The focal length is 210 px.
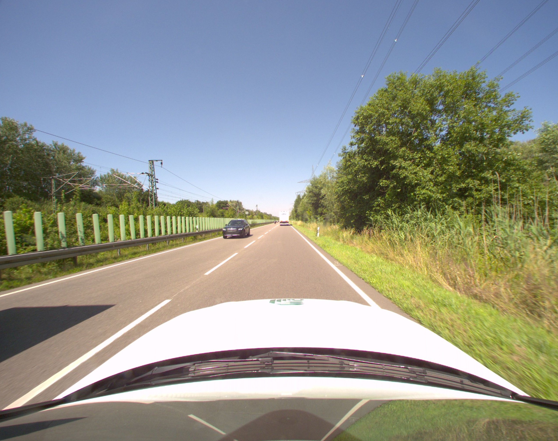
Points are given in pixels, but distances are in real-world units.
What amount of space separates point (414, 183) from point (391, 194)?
2.03 metres

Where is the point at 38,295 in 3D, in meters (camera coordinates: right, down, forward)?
(-3.93, 1.22, 3.56)

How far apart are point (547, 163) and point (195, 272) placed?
2108 centimetres

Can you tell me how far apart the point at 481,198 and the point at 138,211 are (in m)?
20.8

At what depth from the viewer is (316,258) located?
8315mm

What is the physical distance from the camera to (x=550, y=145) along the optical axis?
41.8 ft

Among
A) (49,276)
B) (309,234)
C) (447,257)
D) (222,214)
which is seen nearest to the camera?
(49,276)

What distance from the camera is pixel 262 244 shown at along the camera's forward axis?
44.3 ft

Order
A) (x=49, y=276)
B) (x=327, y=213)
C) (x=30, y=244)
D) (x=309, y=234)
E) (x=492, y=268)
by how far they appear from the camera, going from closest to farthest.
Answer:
(x=30, y=244) < (x=49, y=276) < (x=492, y=268) < (x=309, y=234) < (x=327, y=213)

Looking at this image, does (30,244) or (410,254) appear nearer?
(30,244)

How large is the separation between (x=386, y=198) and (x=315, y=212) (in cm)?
2858

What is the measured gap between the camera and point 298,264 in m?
7.19

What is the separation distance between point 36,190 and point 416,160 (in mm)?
13859

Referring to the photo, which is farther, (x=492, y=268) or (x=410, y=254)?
(x=410, y=254)

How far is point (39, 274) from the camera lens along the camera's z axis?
3.40 metres

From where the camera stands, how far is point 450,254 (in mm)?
5645

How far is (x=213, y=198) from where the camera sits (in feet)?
101

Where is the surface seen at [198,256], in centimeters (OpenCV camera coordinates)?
(-350, 154, 931)

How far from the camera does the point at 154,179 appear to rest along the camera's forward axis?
2773 cm

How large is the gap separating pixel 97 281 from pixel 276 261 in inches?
206

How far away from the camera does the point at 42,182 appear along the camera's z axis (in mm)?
3478

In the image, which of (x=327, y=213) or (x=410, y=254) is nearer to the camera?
(x=410, y=254)

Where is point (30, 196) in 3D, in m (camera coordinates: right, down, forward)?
(-3.79, -0.37, 3.31)
